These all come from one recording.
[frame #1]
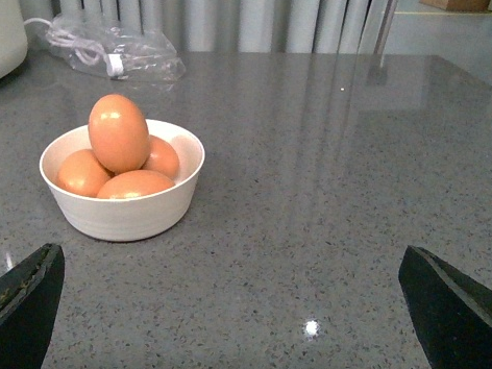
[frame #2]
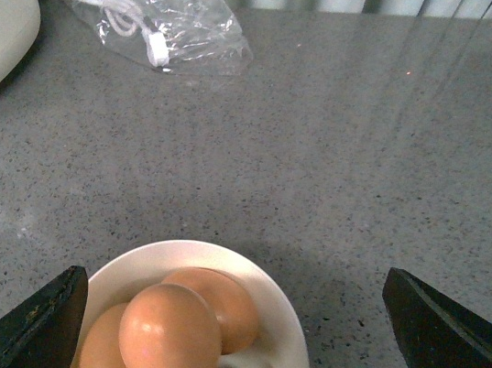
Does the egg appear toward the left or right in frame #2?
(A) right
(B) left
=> (B) left
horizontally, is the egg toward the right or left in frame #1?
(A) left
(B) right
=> (A) left
